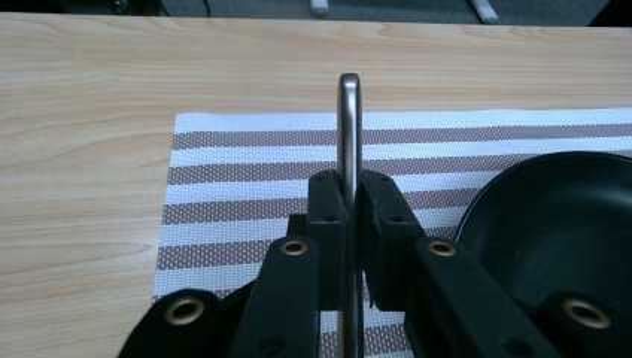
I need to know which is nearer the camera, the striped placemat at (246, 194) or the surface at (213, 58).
The striped placemat at (246, 194) is in front.
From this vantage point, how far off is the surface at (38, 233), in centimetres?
It's roughly 15.2 cm from the lens.
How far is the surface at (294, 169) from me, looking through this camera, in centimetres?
I'd estimate 18.4 cm.
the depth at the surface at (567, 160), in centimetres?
Its depth is about 17.3 cm.
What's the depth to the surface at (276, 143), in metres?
Close to 0.191 m.
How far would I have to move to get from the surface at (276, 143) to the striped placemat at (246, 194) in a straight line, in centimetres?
Around 3.7 cm, point to point.
